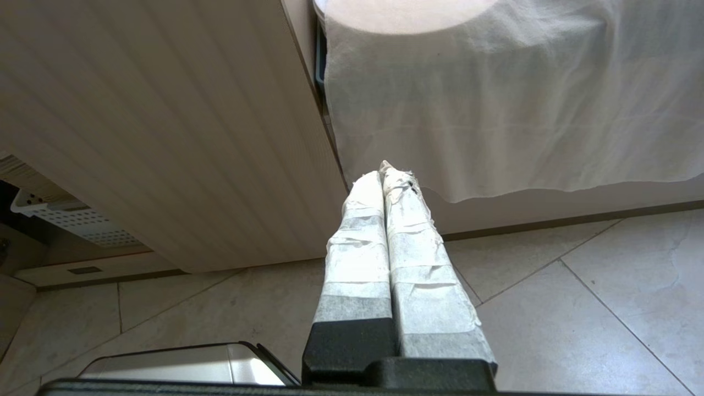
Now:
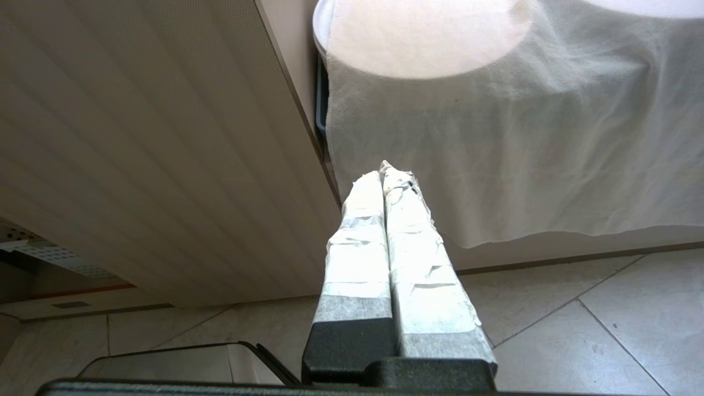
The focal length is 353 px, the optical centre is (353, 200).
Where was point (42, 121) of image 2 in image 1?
[78, 68]
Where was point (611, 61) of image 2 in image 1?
[574, 20]
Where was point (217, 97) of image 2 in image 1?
[231, 46]
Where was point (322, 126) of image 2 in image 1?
[321, 80]
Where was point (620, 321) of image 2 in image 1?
[598, 278]
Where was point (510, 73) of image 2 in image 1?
[485, 30]
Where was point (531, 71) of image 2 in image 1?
[504, 28]
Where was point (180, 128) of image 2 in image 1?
[197, 77]
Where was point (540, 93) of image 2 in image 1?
[511, 47]
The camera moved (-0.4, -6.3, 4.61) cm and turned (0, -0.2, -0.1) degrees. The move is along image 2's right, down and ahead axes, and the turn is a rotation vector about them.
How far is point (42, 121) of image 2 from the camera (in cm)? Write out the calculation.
Match in image 1: (78, 68)
Lens distortion: too large to triangulate
Depth ≈ 29.5 cm
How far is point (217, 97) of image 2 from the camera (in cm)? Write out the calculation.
Match in image 1: (231, 46)
Lens distortion: small
Corrected for the turn = (231, 46) rotated by (0, 0.2, 0.1) degrees = (233, 46)
Disparity in y = 46 - 97 = -51 px
Pixels from centre = 46 - 200 = -154 px
Depth = (focal length * move down - pixels from centre * move ahead) / disparity = (353 * (-6.3) - (-154) * 4.61) / (-51) = (-2223.9 - (-709.94)) / (-51) = -1513.96 / (-51) = 29.7 cm
